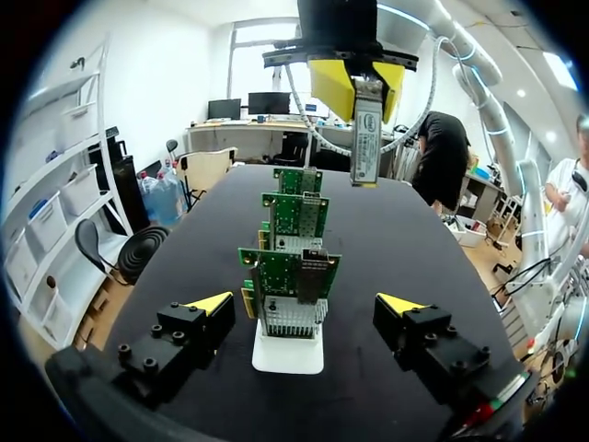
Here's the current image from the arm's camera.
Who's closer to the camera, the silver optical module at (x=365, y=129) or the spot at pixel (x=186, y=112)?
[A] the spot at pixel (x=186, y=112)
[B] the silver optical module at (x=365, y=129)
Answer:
[B]
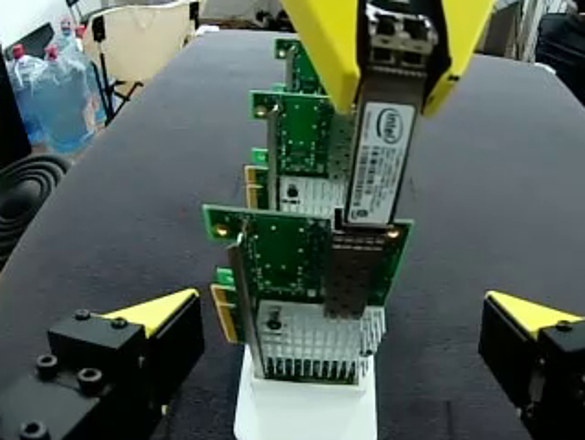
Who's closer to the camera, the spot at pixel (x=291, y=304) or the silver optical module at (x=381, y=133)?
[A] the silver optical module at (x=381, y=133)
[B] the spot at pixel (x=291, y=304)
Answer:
[A]
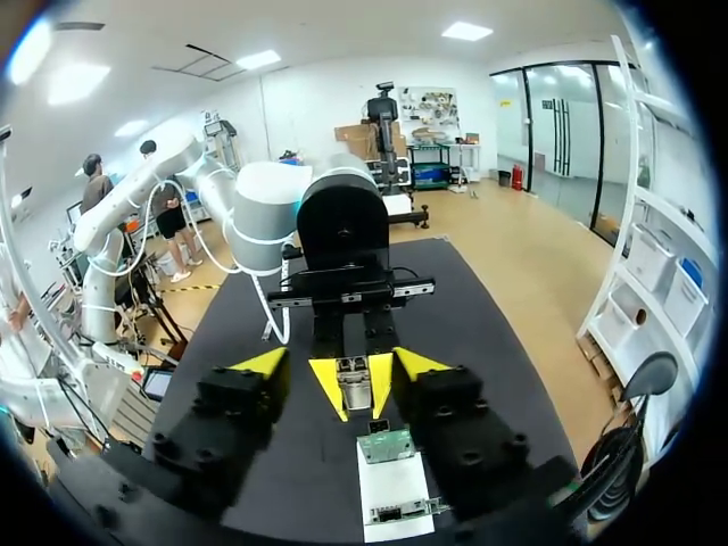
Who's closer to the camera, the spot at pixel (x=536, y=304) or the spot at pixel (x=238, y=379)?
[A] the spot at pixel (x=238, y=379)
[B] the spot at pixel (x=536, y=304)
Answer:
[A]
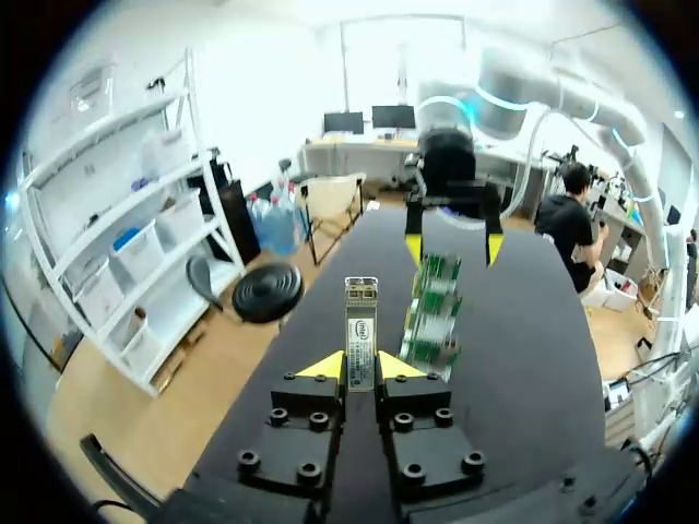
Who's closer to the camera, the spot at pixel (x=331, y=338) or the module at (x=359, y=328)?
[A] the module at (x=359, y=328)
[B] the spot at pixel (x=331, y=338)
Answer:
[A]
